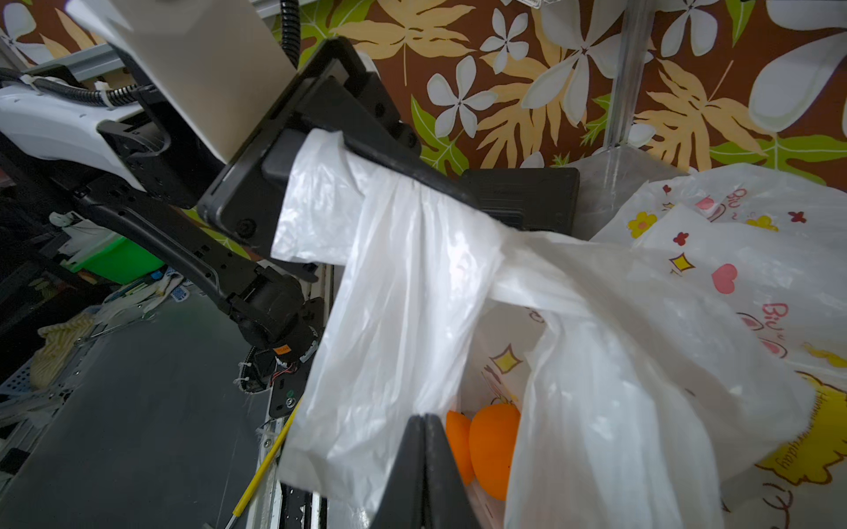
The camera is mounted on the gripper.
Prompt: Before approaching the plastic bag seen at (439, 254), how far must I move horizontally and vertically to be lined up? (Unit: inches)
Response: Right: 0.2 in; up: 1.8 in.

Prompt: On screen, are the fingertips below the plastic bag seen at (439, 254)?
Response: Yes.

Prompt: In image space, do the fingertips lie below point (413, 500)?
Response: No.

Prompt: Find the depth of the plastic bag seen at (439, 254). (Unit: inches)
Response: 3.9 in.

